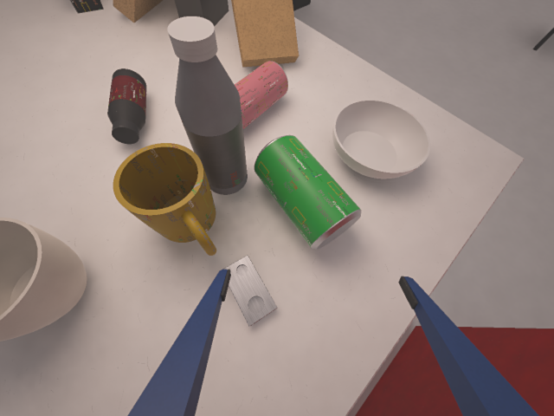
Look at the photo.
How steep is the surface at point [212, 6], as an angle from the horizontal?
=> around 90°
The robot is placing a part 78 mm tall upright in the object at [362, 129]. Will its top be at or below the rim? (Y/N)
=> N
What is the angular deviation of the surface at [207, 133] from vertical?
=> around 0°
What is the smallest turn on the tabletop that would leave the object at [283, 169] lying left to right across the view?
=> around 56°
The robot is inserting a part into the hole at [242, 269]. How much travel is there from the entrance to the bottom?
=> around 4 mm
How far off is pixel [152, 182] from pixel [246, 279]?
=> around 144 mm
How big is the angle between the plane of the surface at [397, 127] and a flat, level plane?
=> around 57°
